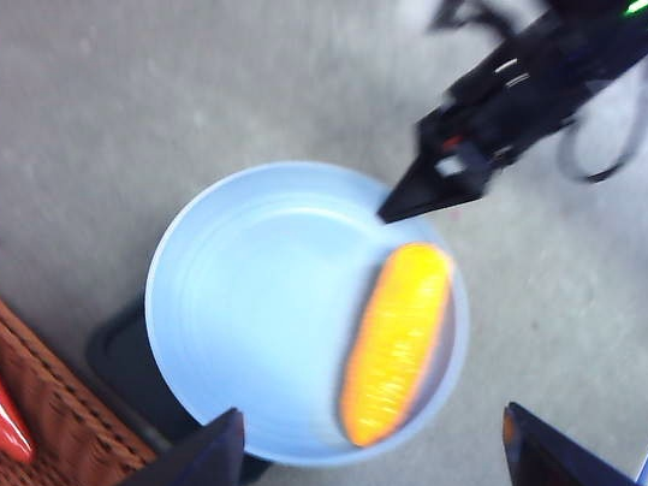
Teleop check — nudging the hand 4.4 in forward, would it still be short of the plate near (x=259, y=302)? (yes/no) yes
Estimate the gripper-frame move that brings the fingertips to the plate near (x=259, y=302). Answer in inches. 3.4 left, 3.0 down, 10.3 forward
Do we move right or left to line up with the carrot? left
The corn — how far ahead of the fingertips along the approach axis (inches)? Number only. 9.1
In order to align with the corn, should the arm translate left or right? right
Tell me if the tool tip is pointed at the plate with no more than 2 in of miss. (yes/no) no
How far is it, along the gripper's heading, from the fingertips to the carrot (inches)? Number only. 7.5
